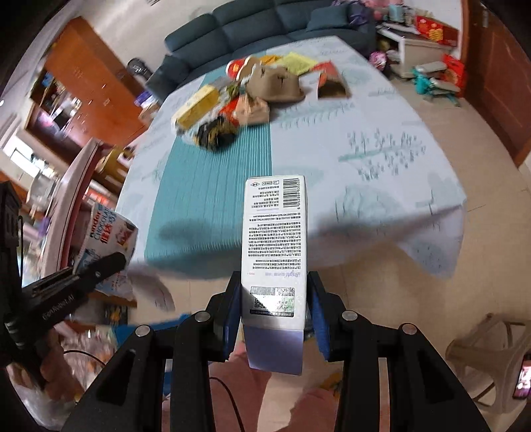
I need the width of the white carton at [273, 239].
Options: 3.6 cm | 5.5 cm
3.6 cm
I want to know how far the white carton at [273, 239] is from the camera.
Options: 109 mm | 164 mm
109 mm
